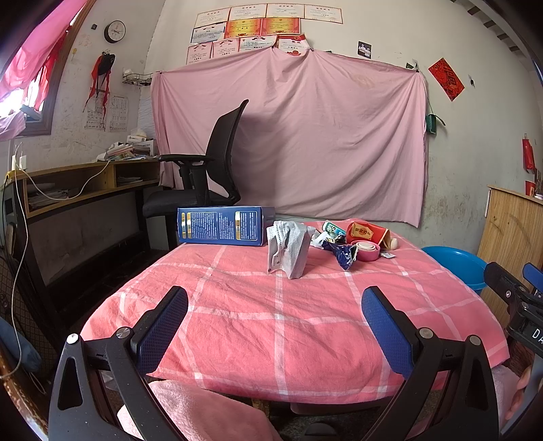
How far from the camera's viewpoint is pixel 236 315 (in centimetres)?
22.0

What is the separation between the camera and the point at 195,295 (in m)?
0.25

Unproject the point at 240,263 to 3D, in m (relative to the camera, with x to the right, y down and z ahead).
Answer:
(-0.053, 0.056, 0.339)

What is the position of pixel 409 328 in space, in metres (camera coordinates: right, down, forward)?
(0.056, 0.040, 0.065)

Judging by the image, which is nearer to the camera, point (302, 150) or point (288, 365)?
point (288, 365)

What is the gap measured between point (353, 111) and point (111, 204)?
1736 mm

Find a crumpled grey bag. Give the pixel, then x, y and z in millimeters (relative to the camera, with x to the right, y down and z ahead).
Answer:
[288,248], at (23, 26, 286)

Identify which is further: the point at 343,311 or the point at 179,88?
the point at 179,88

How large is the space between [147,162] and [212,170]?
409mm

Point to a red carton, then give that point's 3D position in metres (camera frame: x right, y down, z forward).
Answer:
(365,232), at (0.184, 0.007, 0.386)

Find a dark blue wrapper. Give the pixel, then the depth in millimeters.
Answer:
(341, 253), 330 millimeters

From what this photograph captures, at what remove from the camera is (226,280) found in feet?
0.94

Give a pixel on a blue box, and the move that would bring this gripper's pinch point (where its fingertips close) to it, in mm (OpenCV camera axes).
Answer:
(222, 226), offset (-98, -41, 275)

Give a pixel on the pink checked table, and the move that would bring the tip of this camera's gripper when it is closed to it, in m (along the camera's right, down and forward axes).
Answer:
[238,326], offset (-0.037, 0.070, 0.076)

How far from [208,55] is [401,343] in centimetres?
173.1

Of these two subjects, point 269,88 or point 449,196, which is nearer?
point 269,88

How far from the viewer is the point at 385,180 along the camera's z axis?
1.20m

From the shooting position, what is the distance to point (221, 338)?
0.19 metres

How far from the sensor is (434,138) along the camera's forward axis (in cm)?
109.7

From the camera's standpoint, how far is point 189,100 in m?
1.14

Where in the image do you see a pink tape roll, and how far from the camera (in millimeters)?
(368, 250), 343 millimeters

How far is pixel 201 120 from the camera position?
3.891 feet

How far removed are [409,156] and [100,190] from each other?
185.6cm
